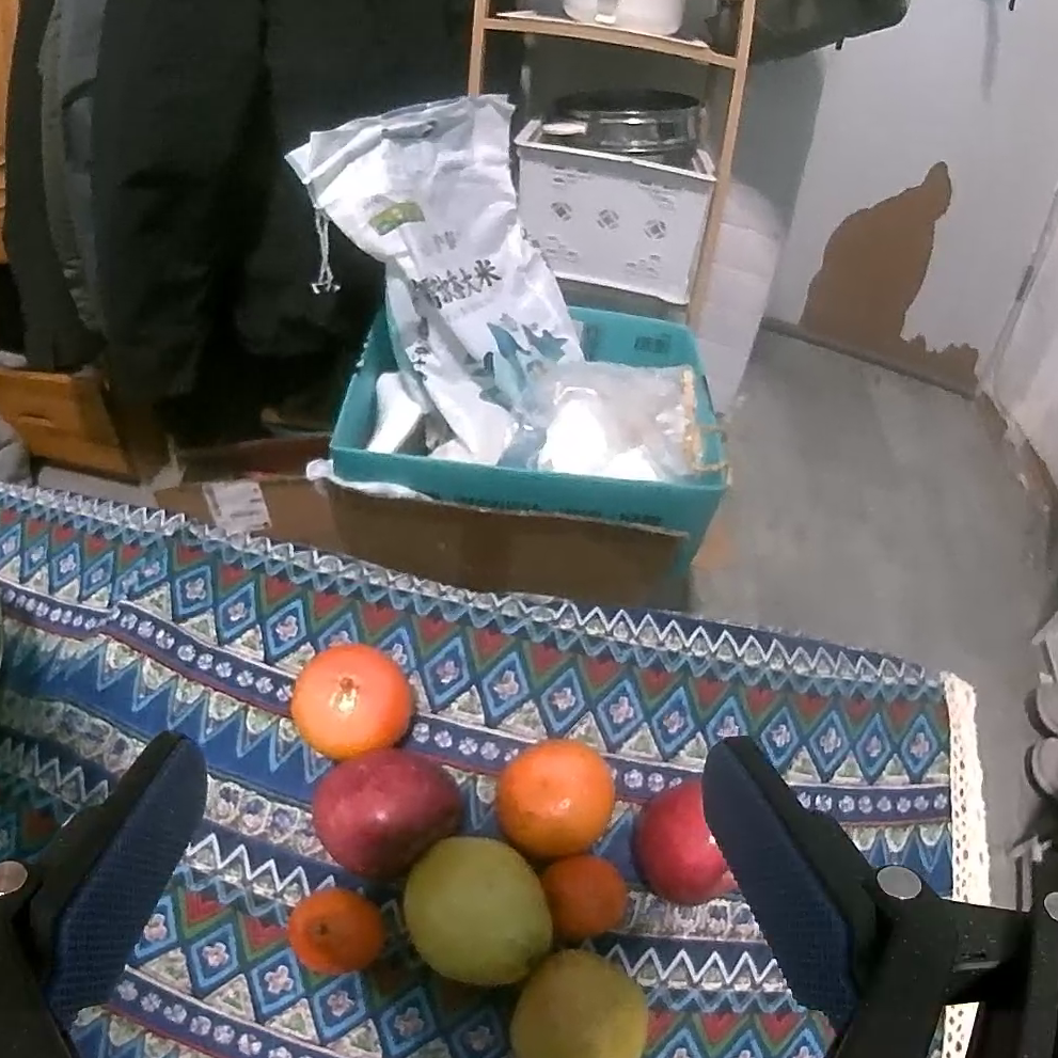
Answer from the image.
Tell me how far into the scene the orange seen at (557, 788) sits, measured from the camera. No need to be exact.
~0.31 m

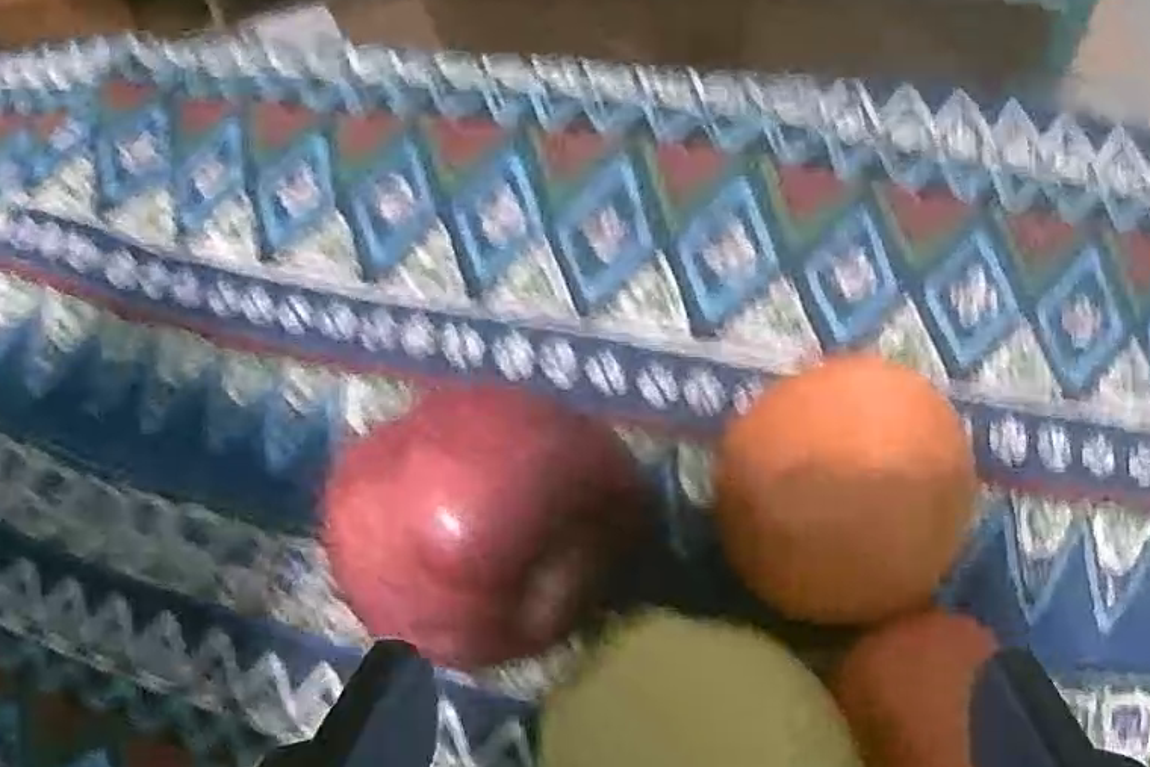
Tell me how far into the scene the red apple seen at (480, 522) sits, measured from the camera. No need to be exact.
~0.19 m

